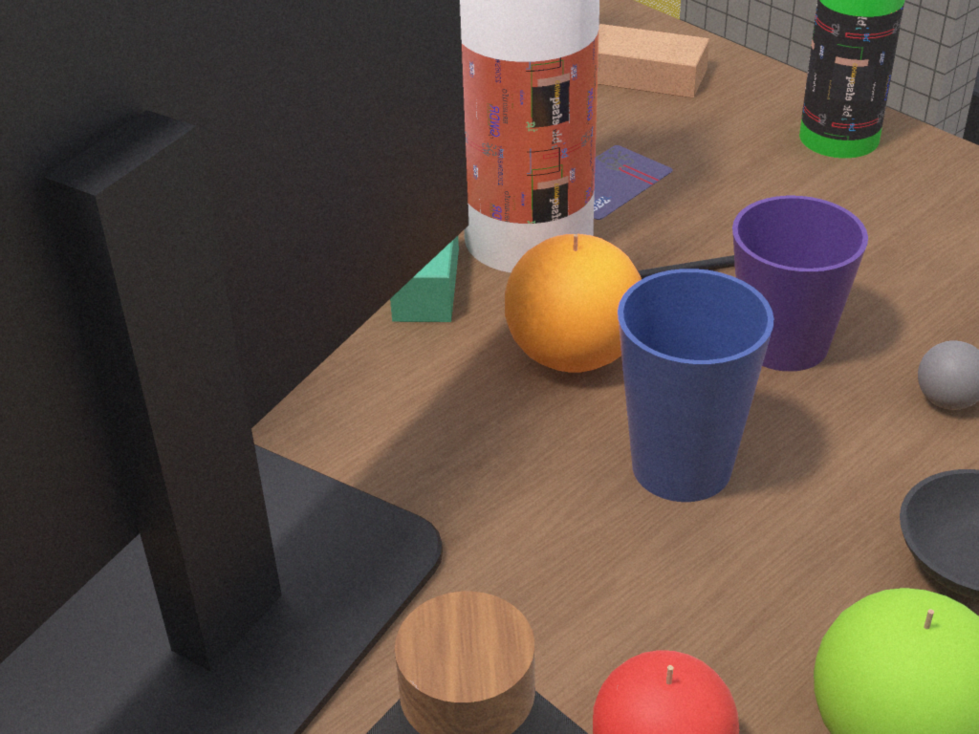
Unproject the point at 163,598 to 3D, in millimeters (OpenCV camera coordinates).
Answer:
(-151, 108, 652)

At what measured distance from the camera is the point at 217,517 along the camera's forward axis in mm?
631

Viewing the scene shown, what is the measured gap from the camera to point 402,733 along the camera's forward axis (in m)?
0.310

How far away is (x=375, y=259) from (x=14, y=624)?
0.860ft

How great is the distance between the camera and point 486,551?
73.8 centimetres

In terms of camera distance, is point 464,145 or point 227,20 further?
point 464,145

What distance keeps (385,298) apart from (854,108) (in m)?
0.426

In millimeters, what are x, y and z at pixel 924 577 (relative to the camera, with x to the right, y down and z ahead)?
(223, 108, 717)

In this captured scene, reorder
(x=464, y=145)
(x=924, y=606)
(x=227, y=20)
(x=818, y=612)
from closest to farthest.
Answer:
(x=227, y=20) → (x=924, y=606) → (x=818, y=612) → (x=464, y=145)

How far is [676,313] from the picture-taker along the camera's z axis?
75.5 centimetres

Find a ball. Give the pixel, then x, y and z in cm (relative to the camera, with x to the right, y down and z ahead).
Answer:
[950,375], at (26.0, 0.5, 78.8)

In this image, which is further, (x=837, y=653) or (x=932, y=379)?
(x=932, y=379)

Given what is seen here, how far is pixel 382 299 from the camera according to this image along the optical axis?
751 millimetres

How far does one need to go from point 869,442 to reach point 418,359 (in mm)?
272

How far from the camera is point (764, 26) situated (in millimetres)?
2065

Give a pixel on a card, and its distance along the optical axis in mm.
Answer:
(622, 178), 1010 mm

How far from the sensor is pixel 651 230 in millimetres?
960

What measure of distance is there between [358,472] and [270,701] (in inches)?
6.51

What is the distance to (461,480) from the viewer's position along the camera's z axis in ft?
2.557
